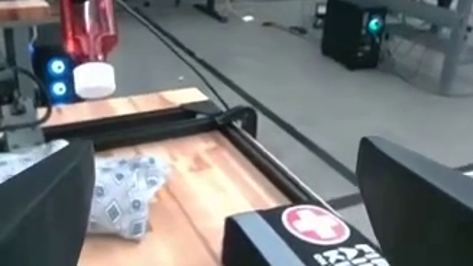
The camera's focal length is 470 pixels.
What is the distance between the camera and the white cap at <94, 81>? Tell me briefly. 0.349 m, roughly.
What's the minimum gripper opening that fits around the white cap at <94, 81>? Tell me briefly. Around 0.030 m, I'd say.
